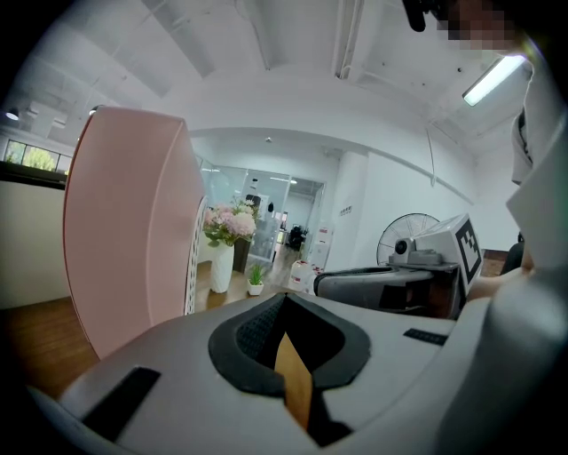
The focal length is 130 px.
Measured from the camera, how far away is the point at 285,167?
10.845ft

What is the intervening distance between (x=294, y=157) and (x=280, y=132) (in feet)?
6.360

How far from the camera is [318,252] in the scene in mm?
2503

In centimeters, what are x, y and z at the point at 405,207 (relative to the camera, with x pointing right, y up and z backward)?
(141.2, 23.5, -124.8)

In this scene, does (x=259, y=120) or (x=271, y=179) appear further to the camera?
(x=271, y=179)

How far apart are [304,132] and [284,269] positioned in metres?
2.777

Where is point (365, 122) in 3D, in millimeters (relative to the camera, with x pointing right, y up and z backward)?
(1020, 1335, -1282)

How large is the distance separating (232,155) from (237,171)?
462 mm

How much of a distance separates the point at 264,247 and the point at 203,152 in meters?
3.042

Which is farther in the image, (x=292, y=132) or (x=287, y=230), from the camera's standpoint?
(x=287, y=230)

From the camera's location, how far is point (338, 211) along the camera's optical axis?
2.415 m

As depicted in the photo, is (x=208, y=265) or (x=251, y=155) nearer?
(x=208, y=265)

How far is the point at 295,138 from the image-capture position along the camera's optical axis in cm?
152.7

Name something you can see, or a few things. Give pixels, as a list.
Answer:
- folder (133, 230)

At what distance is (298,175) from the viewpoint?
3.279 meters

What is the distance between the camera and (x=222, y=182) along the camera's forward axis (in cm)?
363.4

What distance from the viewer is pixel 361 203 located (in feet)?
4.527

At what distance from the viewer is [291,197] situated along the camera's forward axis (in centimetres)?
403.5
